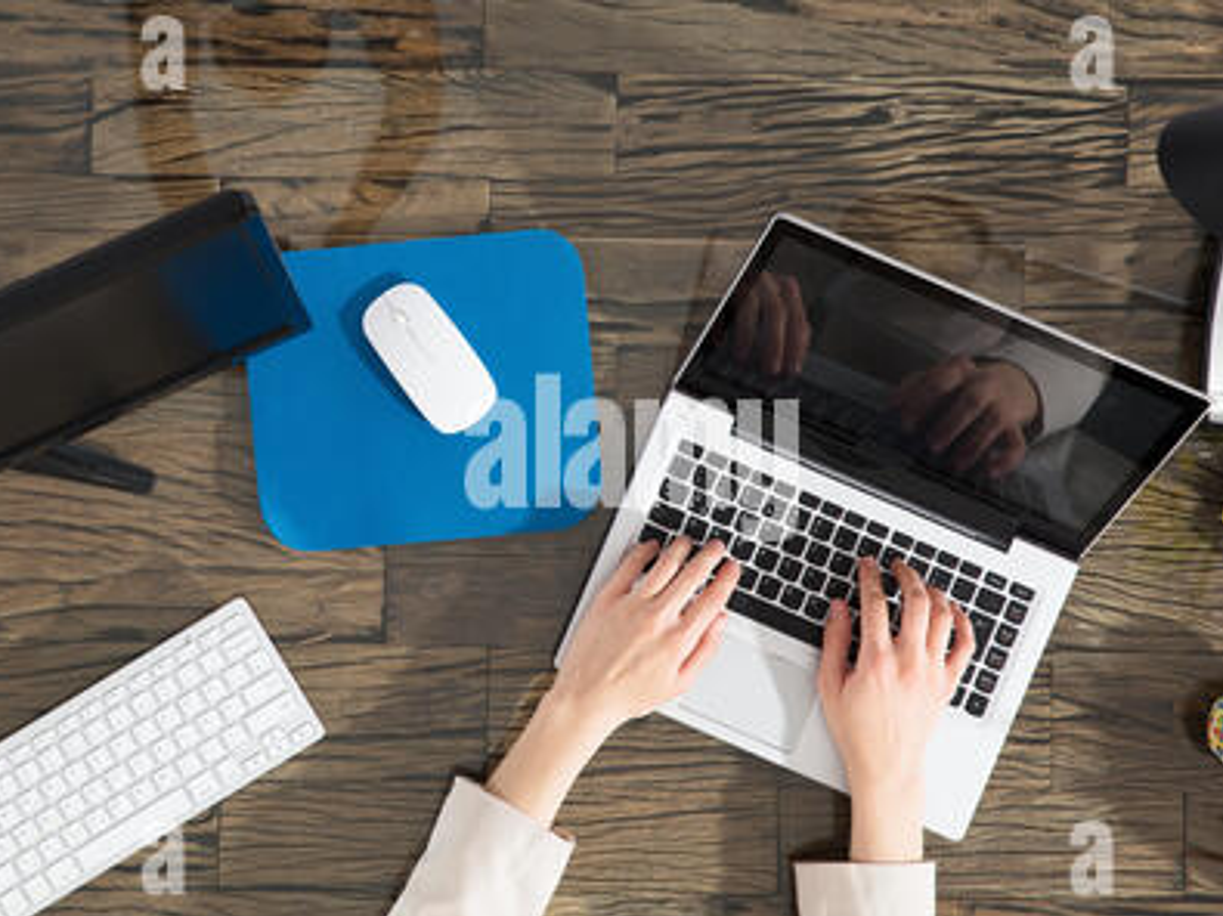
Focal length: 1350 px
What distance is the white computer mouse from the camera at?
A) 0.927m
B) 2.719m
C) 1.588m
A
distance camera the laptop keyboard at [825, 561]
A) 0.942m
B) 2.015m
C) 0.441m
A
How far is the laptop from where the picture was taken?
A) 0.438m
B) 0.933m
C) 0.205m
B
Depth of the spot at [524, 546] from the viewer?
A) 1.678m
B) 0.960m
B
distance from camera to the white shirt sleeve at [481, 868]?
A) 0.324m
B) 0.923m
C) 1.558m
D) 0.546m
B
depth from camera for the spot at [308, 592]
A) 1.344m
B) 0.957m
B
